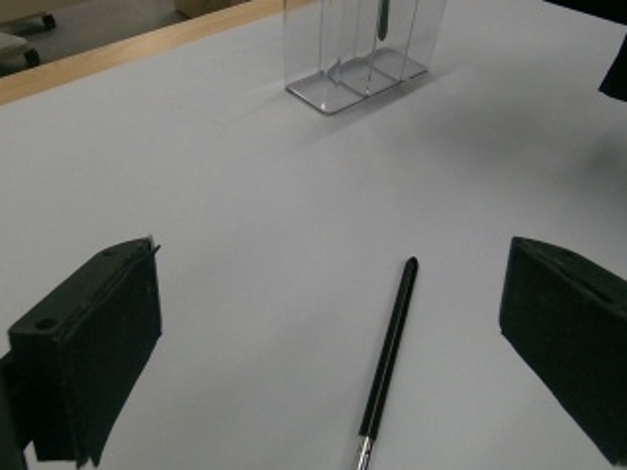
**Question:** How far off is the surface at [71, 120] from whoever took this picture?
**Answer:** 32.2 centimetres

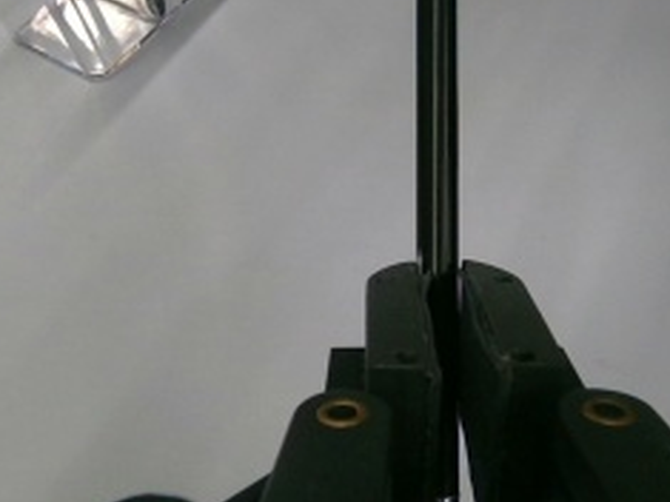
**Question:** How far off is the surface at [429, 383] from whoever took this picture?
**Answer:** 7.3 centimetres

